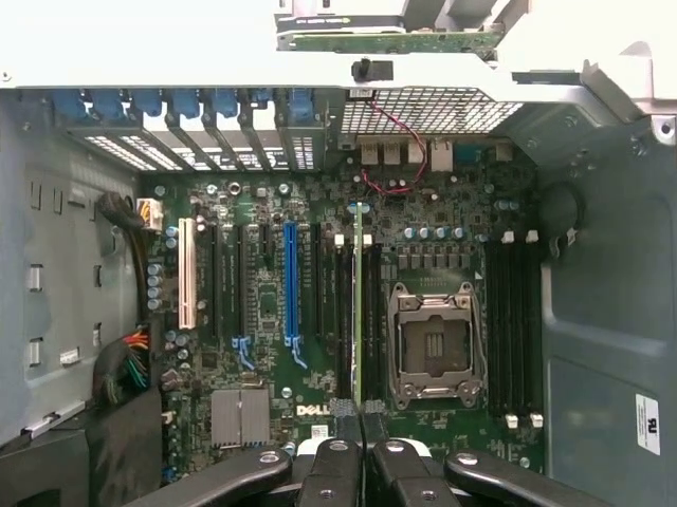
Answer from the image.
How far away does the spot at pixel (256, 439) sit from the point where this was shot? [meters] Roughly 0.327 m from the viewpoint.
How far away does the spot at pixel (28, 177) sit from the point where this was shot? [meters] Roughly 0.210 m from the viewpoint.
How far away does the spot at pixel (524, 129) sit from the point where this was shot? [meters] Roughly 0.280 m from the viewpoint.
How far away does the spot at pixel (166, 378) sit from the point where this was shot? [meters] Roughly 0.322 m from the viewpoint.
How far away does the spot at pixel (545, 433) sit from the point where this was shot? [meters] Roughly 0.341 m from the viewpoint.
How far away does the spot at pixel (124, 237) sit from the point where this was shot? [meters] Roughly 0.311 m from the viewpoint.
